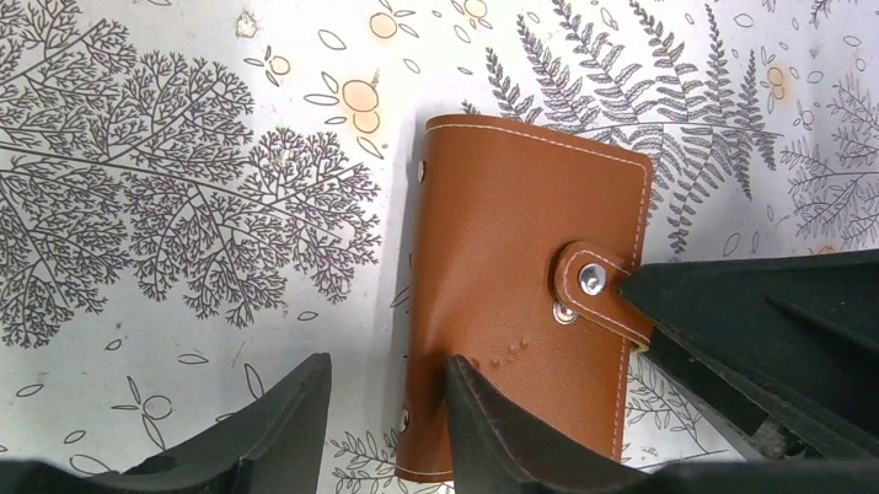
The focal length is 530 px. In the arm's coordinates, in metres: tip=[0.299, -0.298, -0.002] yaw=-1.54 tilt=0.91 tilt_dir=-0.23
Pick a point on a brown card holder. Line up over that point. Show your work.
Brown card holder: pixel (535, 194)
Going straight down, the gripper lands at: (377, 362)
Gap right in the picture ≈ 0.046 m
Gap up in the picture ≈ 0.050 m
Picture right, in the arm's axes = (cos(yaw), sin(yaw)) = (cos(-1.54), sin(-1.54)) = (0.031, -1.000)
Picture up, in the arm's axes = (-sin(yaw), cos(yaw)) = (1.000, 0.031)
Move = gap right * picture right + gap up * picture up = 0.046 * (0.031, -1.000) + 0.050 * (1.000, 0.031) = (0.051, -0.044) m
New position = tip + move = (0.299, -0.298) + (0.051, -0.044) = (0.350, -0.342) m
Distance to move = sqrt(0.051^2 + (-0.044)^2) = 0.067 m
Already lined up (within 0.02 m)? 0.067 >= 0.02, so no
